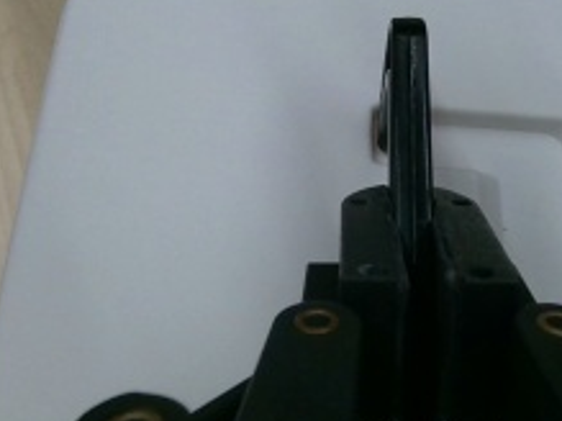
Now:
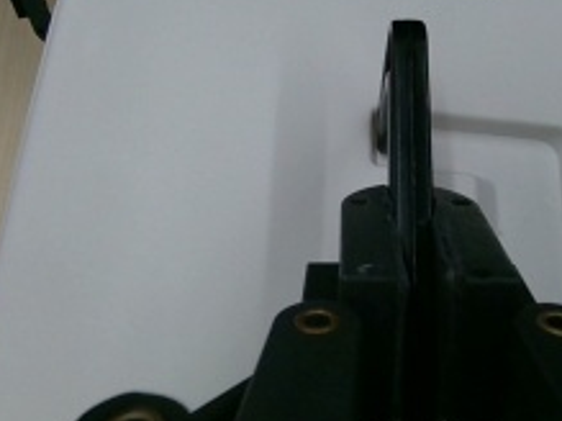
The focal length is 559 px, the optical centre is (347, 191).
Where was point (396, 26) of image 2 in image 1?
moved
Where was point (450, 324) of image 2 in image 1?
on the gripper
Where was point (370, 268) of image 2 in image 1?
on the gripper
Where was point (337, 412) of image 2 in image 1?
on the gripper
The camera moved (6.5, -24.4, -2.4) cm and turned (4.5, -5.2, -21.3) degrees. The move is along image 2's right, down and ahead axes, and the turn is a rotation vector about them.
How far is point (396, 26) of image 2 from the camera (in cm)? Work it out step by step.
In image 1: it moved, so can't triangulate
Depth ≈ 11.3 cm
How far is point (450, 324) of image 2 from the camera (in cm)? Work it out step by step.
In image 1: it moves with the camera, so can't triangulate
Depth ≈ 7.6 cm
